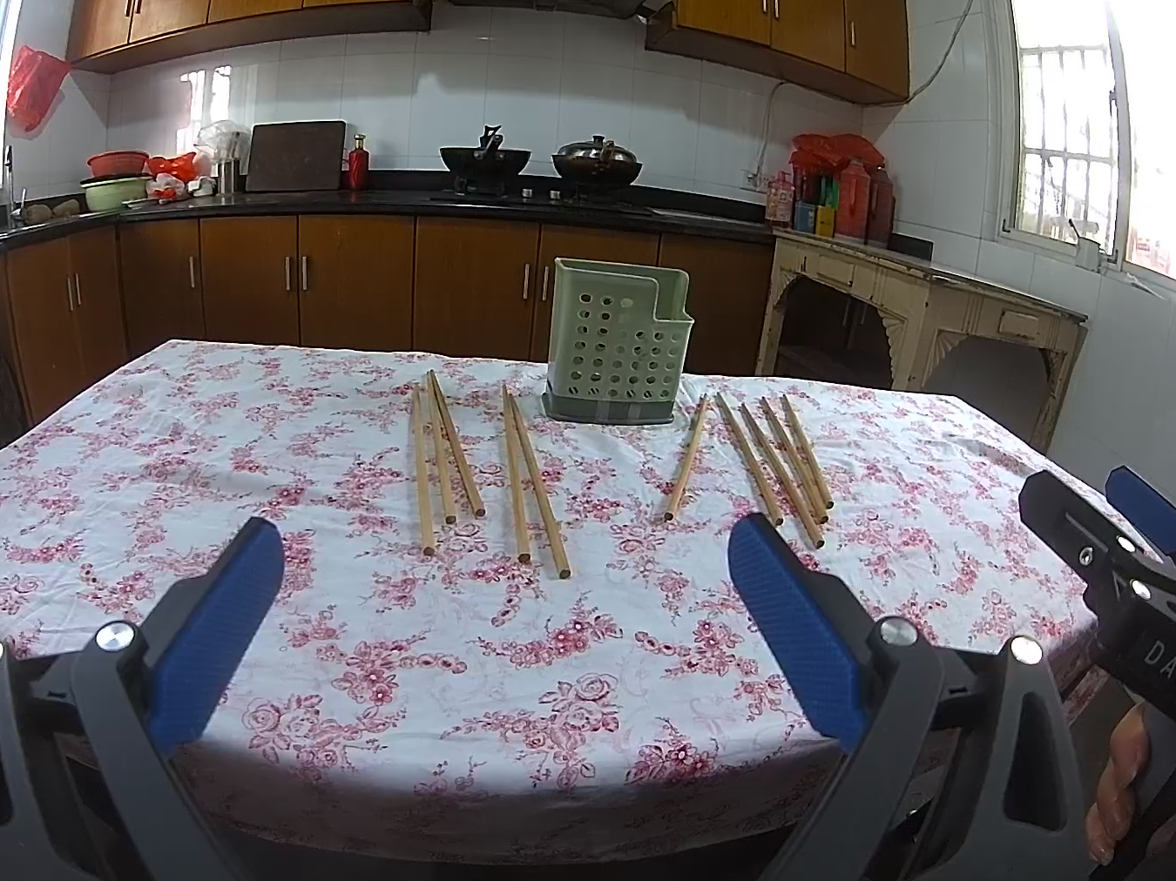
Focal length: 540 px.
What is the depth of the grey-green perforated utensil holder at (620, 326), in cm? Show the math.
True size ≈ 12.8 cm
Edge pixels: (550, 338), (686, 349)
Size in the image = √((686 - 550)² + (349 - 338)²) = 136 px
Depth = focal length · true size / size in the image = 540 · 12.8 / 136 = 50.8 cm
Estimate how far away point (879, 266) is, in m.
0.997
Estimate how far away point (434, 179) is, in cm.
202.1
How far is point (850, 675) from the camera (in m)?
0.060
